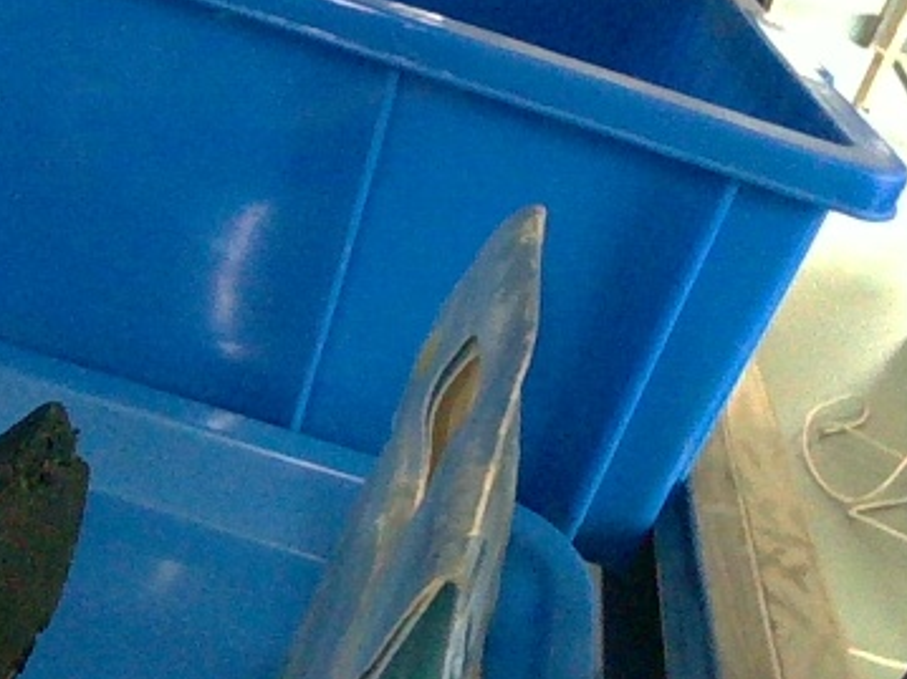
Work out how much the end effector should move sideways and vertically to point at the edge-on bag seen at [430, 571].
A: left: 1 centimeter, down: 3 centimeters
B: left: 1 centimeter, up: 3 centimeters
A
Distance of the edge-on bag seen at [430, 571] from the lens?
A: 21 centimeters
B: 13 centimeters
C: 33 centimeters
B
